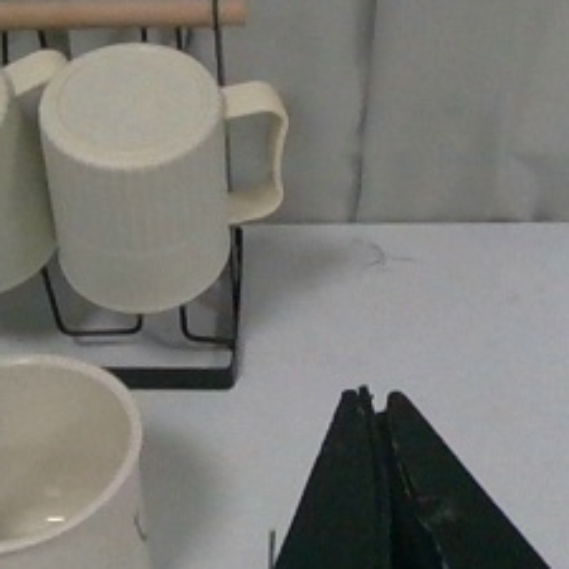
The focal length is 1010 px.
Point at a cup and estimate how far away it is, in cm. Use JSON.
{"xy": [6, 494], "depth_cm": 41.0}
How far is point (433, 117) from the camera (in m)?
0.566
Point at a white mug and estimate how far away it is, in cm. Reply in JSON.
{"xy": [135, 115], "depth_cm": 40.8}
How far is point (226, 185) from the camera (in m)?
0.453
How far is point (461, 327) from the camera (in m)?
0.533
